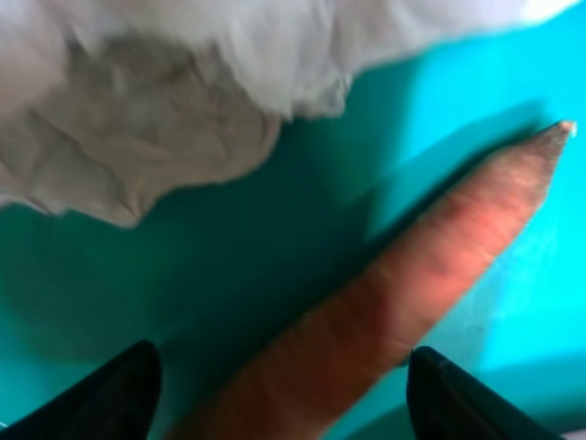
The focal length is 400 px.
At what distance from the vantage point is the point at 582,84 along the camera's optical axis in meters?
0.077

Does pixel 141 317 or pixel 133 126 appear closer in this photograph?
pixel 133 126

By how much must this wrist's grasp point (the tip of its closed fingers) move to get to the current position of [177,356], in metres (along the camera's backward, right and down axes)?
(-0.007, -0.027, 0.001)

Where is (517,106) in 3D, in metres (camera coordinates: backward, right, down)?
(-0.078, 0.044, -0.022)

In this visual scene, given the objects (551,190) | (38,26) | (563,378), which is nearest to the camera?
(38,26)

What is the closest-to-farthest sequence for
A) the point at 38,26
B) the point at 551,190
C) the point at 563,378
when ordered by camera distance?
the point at 38,26, the point at 551,190, the point at 563,378

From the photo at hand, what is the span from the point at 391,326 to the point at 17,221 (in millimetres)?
86

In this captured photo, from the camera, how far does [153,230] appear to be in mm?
87

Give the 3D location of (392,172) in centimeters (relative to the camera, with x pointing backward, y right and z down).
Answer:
(-8.3, 2.1, -1.0)

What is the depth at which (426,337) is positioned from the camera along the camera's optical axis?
0.332 feet

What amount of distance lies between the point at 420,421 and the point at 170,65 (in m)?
0.090

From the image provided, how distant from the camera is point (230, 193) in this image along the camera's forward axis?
84 mm

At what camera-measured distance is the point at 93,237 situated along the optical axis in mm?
87

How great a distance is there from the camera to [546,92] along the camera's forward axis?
77mm

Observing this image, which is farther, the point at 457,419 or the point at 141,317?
the point at 141,317

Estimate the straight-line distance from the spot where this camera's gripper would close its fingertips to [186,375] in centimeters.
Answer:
2.8

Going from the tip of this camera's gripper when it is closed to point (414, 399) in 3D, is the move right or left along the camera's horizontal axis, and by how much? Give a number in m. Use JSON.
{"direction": "right", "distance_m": 0.031}

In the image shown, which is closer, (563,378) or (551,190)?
(551,190)

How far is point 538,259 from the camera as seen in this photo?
9.2cm

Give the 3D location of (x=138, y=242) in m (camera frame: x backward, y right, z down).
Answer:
(-0.088, -0.035, 0.005)

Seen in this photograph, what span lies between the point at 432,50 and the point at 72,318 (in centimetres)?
10.0

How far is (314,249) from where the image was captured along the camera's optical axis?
0.295 feet

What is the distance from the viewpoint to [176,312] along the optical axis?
0.096m

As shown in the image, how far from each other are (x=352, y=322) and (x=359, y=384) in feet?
0.051

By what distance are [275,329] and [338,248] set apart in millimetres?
27
